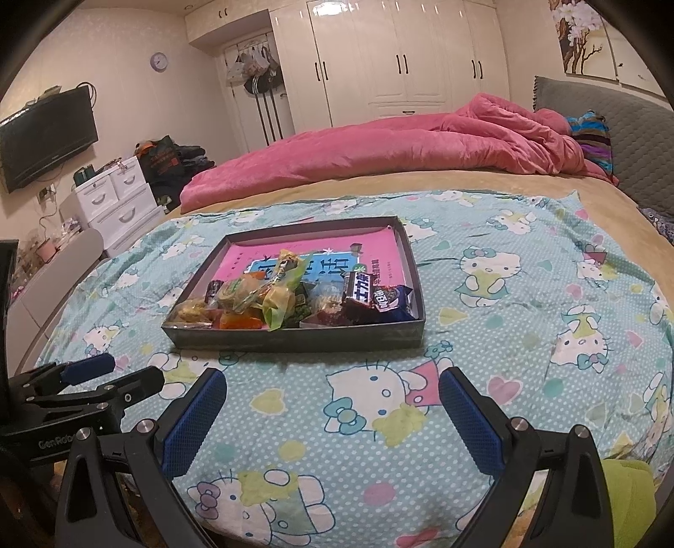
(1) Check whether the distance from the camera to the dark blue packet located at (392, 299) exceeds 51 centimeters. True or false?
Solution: false
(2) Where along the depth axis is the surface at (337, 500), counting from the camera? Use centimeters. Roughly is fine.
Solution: It's roughly 15 centimeters from the lens.
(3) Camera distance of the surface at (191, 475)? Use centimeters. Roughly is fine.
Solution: I'd estimate 17 centimeters.
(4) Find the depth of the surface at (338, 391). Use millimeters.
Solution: 223 millimeters, roughly.
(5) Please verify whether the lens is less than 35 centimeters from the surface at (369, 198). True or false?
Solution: false
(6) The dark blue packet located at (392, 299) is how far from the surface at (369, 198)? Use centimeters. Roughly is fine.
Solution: 35 centimeters or so.
